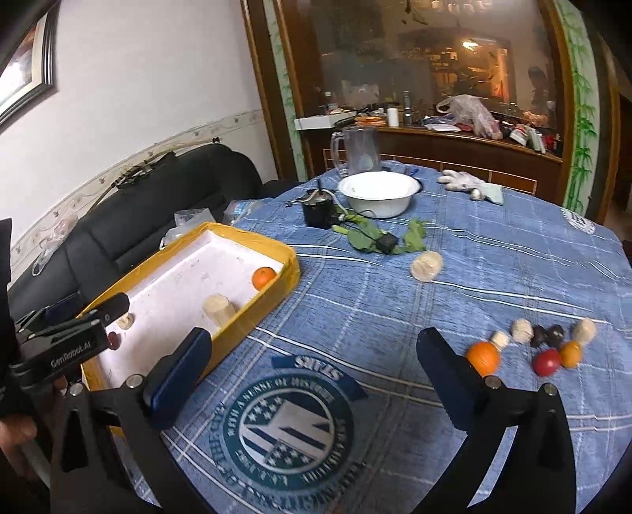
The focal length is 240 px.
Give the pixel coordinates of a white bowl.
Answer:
(379,194)

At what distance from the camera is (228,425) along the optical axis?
0.582ft

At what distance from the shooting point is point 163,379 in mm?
64

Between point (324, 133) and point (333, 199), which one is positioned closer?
point (333, 199)

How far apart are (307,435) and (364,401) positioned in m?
0.06

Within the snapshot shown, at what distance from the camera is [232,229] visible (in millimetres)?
392

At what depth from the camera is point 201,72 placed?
0.98 metres

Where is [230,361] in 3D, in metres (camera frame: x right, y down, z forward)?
(-0.090, 0.110, 0.241)

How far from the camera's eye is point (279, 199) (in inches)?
21.88

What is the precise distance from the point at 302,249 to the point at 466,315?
0.25 metres

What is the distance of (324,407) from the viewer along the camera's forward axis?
0.19m

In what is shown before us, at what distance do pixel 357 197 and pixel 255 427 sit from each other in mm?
352

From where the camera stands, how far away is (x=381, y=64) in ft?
2.70

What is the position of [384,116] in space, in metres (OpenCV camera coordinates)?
(0.300, -0.605, 0.863)

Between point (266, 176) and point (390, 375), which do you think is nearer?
point (390, 375)

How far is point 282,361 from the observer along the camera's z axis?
0.769 ft

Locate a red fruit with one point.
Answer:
(546, 362)

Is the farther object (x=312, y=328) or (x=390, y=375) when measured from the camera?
(x=312, y=328)

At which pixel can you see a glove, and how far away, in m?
[469, 183], 0.457 m

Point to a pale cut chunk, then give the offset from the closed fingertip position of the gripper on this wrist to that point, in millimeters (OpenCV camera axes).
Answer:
[218,310], offset (-108, 20, 129)

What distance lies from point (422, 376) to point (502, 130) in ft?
3.06

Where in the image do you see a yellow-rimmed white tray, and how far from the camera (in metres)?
[290, 272], 0.305 metres
